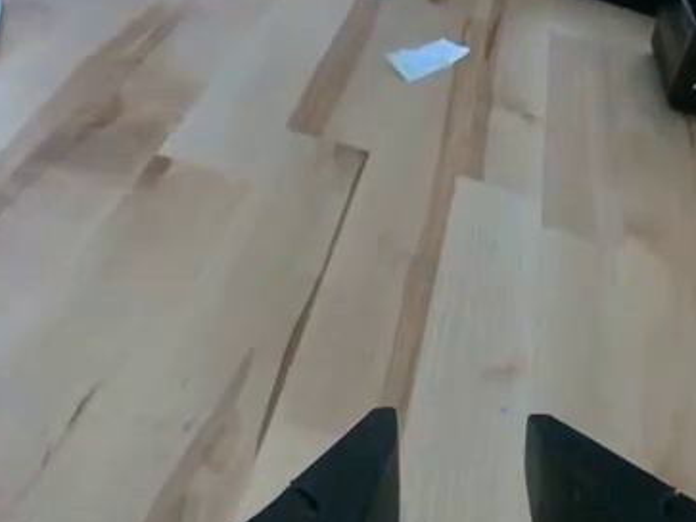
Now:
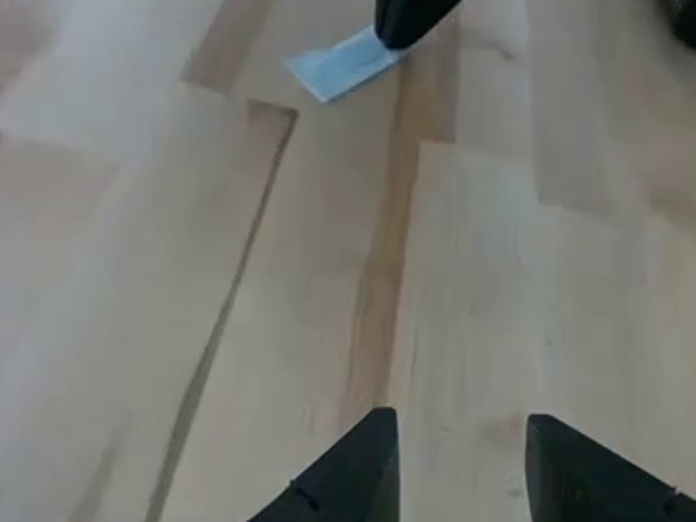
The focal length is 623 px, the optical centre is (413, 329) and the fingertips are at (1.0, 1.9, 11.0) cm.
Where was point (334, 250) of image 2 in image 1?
[388, 257]
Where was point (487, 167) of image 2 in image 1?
[506, 199]
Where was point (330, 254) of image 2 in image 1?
[385, 260]
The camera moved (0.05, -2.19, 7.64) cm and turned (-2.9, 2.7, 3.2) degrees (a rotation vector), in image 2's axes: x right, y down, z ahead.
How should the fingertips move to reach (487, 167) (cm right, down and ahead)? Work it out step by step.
Same point in image 1: (506, 199)
Lens distortion: small
Without the rotation = (506, 199) rotated by (2.9, -2.7, -3.2) degrees = (469, 162)
Disparity in x = 469 - 487 = -18 px
Pixels from centre = 469 - 413 = 56 px
Depth = (focal length * move right - pixels from centre * move ahead) / disparity = (623 * 0.05 - 56 * 7.64) / (-18) = (31.15 - 427.84) / (-18) = -396.69 / (-18) = 22.0 cm
Right of the camera = (x - centre x) * depth / focal length = (487 - 413) * 22.0 / 623 = 2.6 cm
Down from the camera = (y - centre y) * depth / focal length = (167 - 329) * 22.0 / 623 = -5.7 cm
From the fingertips = (right, down, depth) - fingertips = (2.6, -5.7, 22.0) - (1.0, 1.9, 11.0) = (1.6, -7.6, 11.0) cm
Would the fingertips close on that exact spot? no
